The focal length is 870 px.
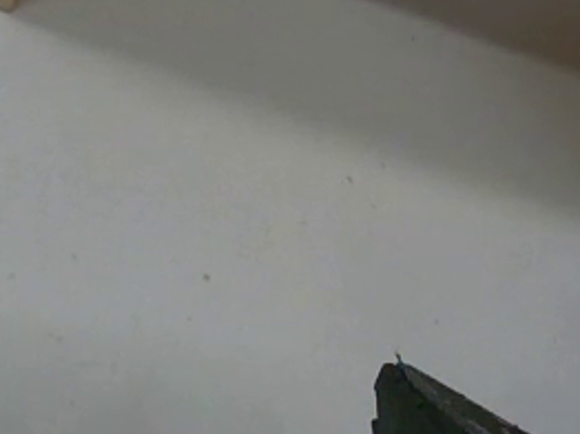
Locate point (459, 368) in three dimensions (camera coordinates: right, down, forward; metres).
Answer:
(0.081, 0.074, 0.433)

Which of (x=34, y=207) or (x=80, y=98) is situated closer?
(x=34, y=207)

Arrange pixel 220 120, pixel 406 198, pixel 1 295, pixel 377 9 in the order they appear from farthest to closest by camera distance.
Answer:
pixel 377 9
pixel 406 198
pixel 220 120
pixel 1 295

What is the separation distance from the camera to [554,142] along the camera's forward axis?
0.540 meters

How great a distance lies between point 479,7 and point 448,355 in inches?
9.34

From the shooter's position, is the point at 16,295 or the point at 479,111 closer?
the point at 16,295

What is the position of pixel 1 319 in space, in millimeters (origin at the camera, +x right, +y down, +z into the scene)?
(-116, 41, 335)

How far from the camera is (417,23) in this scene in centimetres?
53.0

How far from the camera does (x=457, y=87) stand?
521mm

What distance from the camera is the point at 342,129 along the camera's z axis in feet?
1.528

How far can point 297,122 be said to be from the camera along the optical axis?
0.454 m

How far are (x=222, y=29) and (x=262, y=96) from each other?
0.042 metres

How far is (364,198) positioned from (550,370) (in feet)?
0.424

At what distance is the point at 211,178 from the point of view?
41.3cm

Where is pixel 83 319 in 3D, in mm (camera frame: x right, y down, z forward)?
(-86, 43, 351)

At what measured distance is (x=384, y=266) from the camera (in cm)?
43.9

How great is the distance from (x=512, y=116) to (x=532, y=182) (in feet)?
0.142

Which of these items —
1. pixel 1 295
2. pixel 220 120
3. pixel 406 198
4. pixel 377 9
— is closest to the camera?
pixel 1 295

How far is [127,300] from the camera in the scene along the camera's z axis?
14.39 inches

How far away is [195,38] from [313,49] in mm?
69

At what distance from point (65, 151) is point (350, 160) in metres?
0.152

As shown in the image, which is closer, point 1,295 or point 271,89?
point 1,295

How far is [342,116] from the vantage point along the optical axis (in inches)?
18.49
